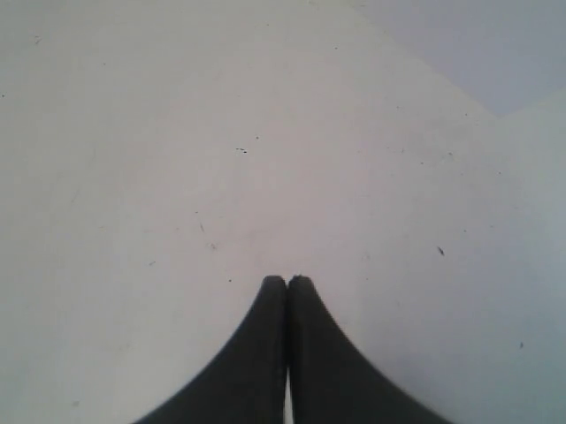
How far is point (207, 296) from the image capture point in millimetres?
229

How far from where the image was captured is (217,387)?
6.8 cm

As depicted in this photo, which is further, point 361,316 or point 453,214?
point 453,214

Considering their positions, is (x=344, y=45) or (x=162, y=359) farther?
(x=344, y=45)

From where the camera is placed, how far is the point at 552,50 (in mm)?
356

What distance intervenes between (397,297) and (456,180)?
9.2 cm

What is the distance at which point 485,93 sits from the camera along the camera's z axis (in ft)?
1.073

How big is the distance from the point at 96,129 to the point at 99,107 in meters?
0.026

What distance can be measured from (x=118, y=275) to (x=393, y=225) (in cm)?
15.7

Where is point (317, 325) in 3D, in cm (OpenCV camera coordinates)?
(0.7, 2.7, 8.9)

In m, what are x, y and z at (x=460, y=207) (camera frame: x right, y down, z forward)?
(0.106, 0.009, 0.259)

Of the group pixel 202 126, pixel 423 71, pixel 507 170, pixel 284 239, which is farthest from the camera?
pixel 423 71

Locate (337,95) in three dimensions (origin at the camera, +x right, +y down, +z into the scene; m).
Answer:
(0.043, -0.074, 0.333)

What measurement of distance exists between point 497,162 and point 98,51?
33.6 centimetres

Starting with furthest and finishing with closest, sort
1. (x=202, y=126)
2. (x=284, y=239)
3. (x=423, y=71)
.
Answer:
(x=423, y=71) → (x=202, y=126) → (x=284, y=239)

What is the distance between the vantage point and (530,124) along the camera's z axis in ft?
0.992

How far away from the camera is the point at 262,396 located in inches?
2.58

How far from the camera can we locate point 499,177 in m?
0.272

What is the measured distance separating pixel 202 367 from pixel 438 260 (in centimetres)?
13.4

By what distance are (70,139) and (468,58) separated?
0.313 metres

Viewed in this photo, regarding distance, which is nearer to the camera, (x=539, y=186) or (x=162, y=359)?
(x=162, y=359)

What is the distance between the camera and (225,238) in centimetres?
25.1

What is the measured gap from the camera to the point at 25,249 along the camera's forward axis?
0.253m
